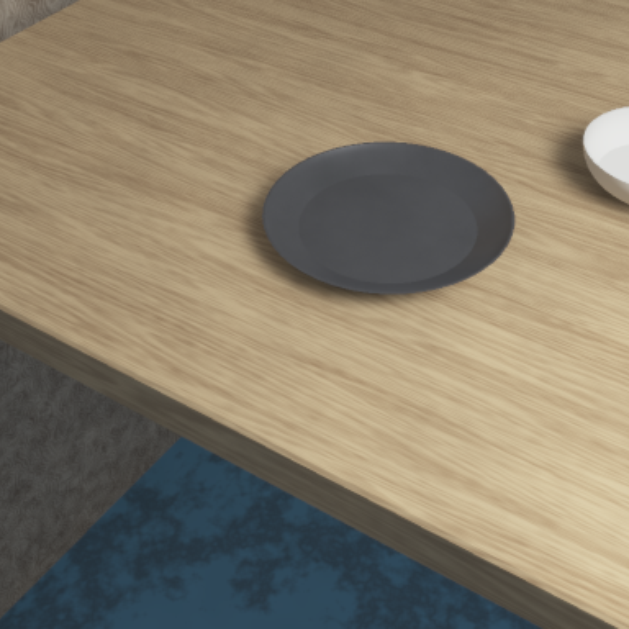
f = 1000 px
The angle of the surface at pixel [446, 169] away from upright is 62°.
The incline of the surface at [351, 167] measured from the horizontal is 26°.
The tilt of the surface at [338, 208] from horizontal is 0°.
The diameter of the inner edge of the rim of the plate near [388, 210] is 0.14 metres.
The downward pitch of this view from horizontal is 43°.
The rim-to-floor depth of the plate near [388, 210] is 0.01 metres.
